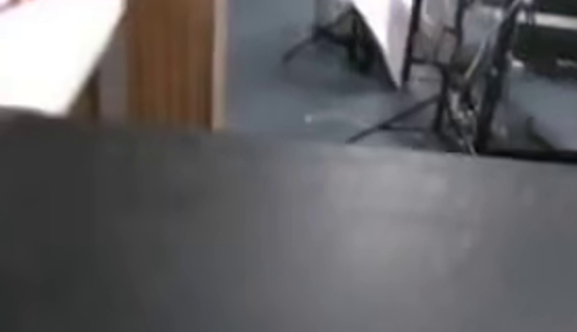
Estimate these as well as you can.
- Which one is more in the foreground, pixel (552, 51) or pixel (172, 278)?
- pixel (172, 278)
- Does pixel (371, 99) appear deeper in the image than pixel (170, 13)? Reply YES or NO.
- YES
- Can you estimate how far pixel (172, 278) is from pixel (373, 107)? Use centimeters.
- 263 cm
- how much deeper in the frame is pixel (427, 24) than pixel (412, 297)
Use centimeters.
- 295 cm
